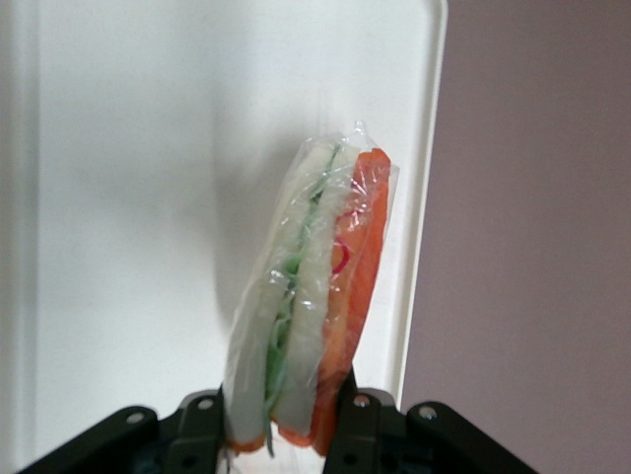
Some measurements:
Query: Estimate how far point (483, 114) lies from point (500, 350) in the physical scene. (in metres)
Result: They're about 0.186m apart.
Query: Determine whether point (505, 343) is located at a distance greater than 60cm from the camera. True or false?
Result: False.
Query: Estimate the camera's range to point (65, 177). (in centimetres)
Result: I'd estimate 23.3cm.
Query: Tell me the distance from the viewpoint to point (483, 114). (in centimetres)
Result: The depth is 27.8cm.
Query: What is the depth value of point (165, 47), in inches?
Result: About 9.2in.
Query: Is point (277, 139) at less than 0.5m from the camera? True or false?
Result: True.
